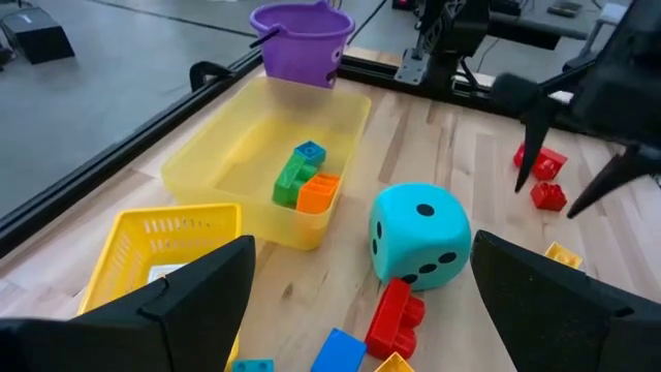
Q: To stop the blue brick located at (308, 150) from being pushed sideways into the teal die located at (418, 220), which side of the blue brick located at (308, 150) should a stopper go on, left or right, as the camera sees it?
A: Right
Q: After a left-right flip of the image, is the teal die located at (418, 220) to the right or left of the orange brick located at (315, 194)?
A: Left
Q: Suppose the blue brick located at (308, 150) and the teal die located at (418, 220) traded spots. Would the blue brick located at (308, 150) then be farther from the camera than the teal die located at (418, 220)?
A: No
